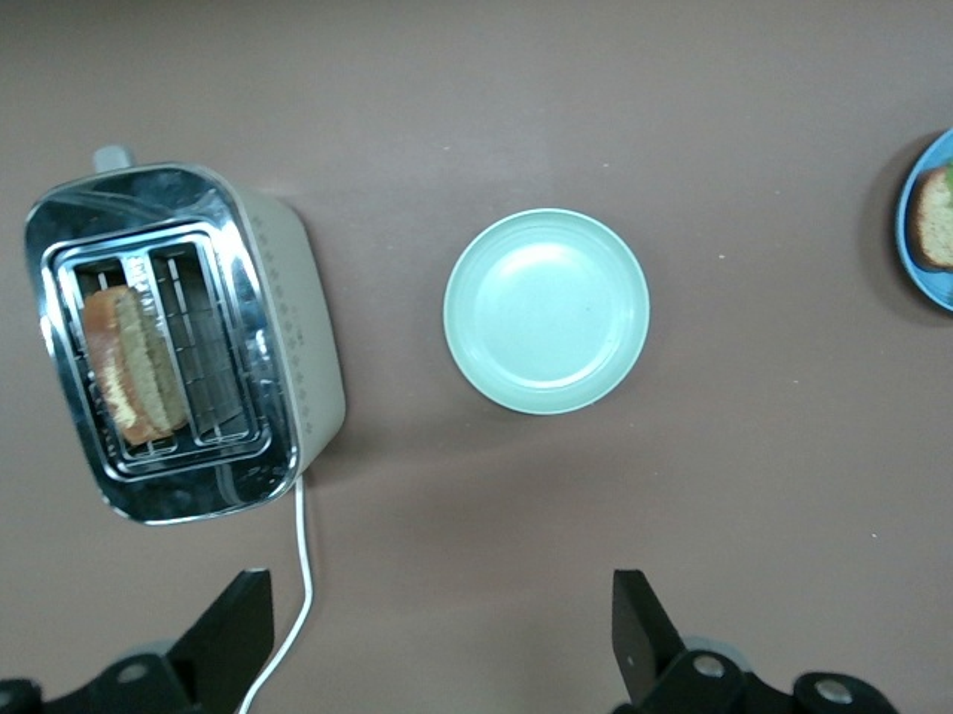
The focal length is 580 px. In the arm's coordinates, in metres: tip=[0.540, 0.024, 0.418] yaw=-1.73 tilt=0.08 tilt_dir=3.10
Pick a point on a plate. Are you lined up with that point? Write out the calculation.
Plate: pixel (547, 290)
Going straight down, the gripper lands at: (467, 359)
Error right in the picture ~ 0.080 m
Error up in the picture ~ 0.065 m
Picture right, in the arm's axes = (cos(yaw), sin(yaw)) = (cos(-1.73), sin(-1.73)) = (-0.159, -0.987)
Picture up, in the arm's axes = (-sin(yaw), cos(yaw)) = (0.987, -0.159)
Move = error right * picture right + error up * picture up = 0.080 * (-0.159, -0.987) + 0.065 * (0.987, -0.159) = (0.051, -0.089) m
New position = tip + move = (0.540, 0.024) + (0.051, -0.089) = (0.591, -0.065) m
Length of the move = sqrt(0.051**2 + (-0.089)**2) = 0.103 m
Lined up (within 0.02 m)? 0.103 >= 0.02, so no
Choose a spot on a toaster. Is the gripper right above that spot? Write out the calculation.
Toaster: pixel (216, 259)
Going straight down, the gripper lands at: (467, 359)
Error right in the picture ~ -0.166 m
Error up in the picture ~ 0.098 m
Picture right, in the arm's axes = (cos(yaw), sin(yaw)) = (cos(-1.73), sin(-1.73)) = (-0.159, -0.987)
Picture up, in the arm's axes = (-sin(yaw), cos(yaw)) = (0.987, -0.159)
Move = error right * picture right + error up * picture up = -0.166 * (-0.159, -0.987) + 0.098 * (0.987, -0.159) = (0.123, 0.148) m
New position = tip + move = (0.540, 0.024) + (0.123, 0.148) = (0.663, 0.172) m
Length of the move = sqrt(0.123**2 + 0.148**2) = 0.192 m
Lined up (within 0.02 m)? 0.192 >= 0.02, so no
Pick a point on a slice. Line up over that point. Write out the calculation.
Slice: pixel (130, 360)
Going straight down, the gripper lands at: (467, 359)
Error right in the picture ~ -0.208 m
Error up in the picture ~ 0.035 m
Picture right, in the arm's axes = (cos(yaw), sin(yaw)) = (cos(-1.73), sin(-1.73)) = (-0.159, -0.987)
Picture up, in the arm's axes = (-sin(yaw), cos(yaw)) = (0.987, -0.159)
Move = error right * picture right + error up * picture up = -0.208 * (-0.159, -0.987) + 0.035 * (0.987, -0.159) = (0.068, 0.200) m
New position = tip + move = (0.540, 0.024) + (0.068, 0.200) = (0.608, 0.224) m
Length of the move = sqrt(0.068**2 + 0.200**2) = 0.211 m
Lined up already (within 0.02 m)? 0.211 >= 0.02, so no
